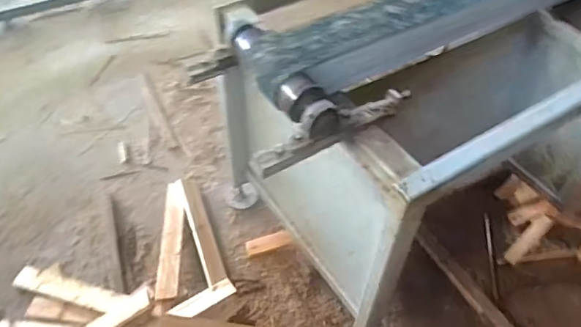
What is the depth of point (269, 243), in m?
1.665
